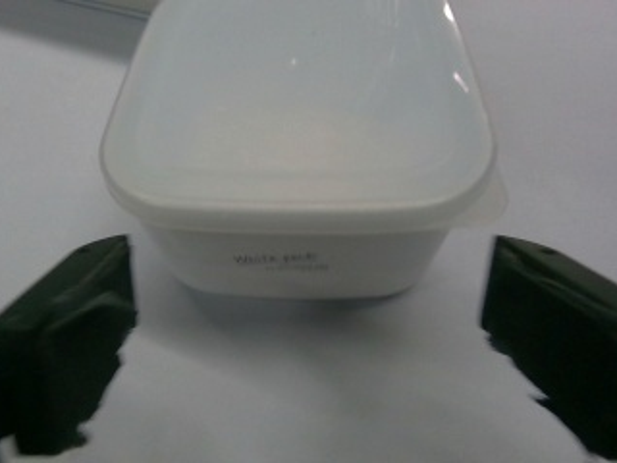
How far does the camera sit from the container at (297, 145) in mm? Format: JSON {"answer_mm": 119}
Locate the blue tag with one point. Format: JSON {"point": null}
